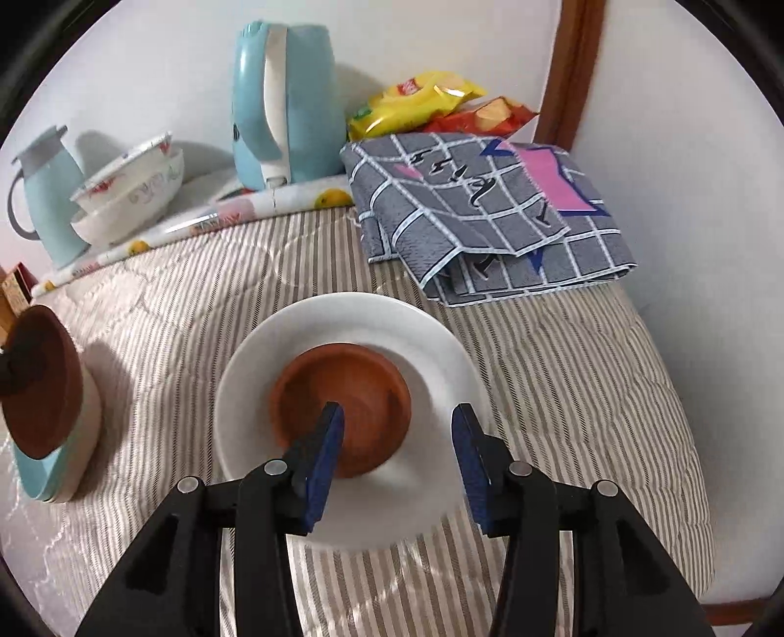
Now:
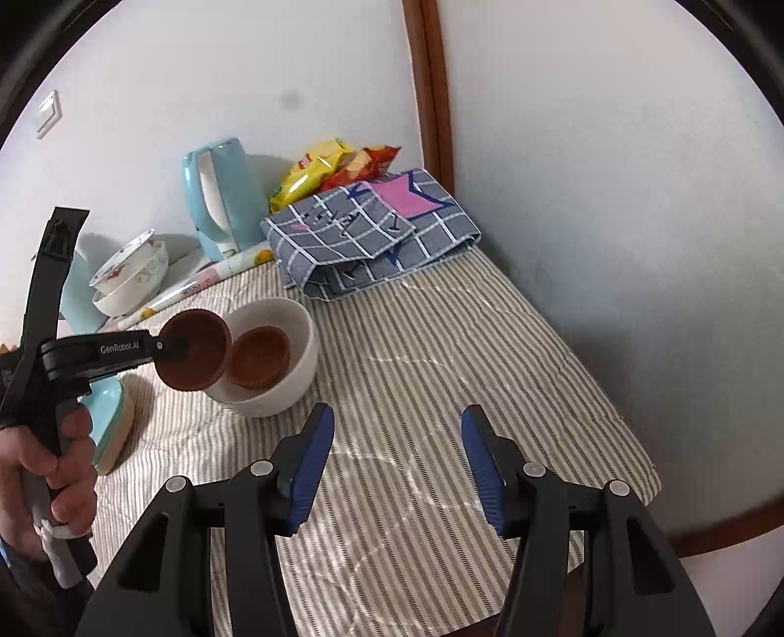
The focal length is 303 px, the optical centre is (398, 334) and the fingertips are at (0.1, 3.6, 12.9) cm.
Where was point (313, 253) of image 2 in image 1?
[449, 225]
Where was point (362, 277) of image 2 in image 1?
[497, 280]
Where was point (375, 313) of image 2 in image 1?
[516, 344]
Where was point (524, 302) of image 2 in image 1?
[666, 373]
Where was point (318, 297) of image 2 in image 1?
[437, 298]
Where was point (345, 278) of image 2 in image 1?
[475, 275]
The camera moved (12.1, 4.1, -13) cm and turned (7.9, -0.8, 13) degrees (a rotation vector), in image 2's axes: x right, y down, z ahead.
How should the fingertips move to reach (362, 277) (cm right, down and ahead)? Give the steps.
In image 1: (497, 280)
Lens distortion: small
With the camera's turn undone = (497, 280) rotated by (-7.9, 0.8, -13) degrees = (490, 301)
Shift in x = 490 - 362 = 128 px
Pixels from centre = 490 - 398 = 92 px
Depth = (focal length · move right - pixels from centre · move ahead) / shift = (303 · 12.1 - 92 · (-13)) / 128 = (3666.3 - (-1196)) / 128 = 4862.3 / 128 = 38.0 cm
Right of the camera = (x - centre x) · depth / focal length = (362 - 398) · 38.0 / 303 = -4.5 cm
Down from the camera = (y - centre y) · depth / focal length = (277 - 334) · 38.0 / 303 = -7.1 cm
From the fingertips = (right, down, depth) - fingertips = (-4.5, -7.1, 38.0) - (0.1, 3.6, 12.9) = (-4.6, -10.7, 25.1) cm
Between the fingers? no
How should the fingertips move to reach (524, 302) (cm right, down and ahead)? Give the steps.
In image 1: (666, 373)
Lens distortion: too large to triangulate
Depth ≈ 33.2 cm
Right of the camera ≈ 14.7 cm
Down from the camera ≈ -3.8 cm
From the fingertips = (right, down, depth) - fingertips = (14.7, -3.8, 33.2) - (0.1, 3.6, 12.9) = (14.6, -7.4, 20.3) cm
Between the fingers? no
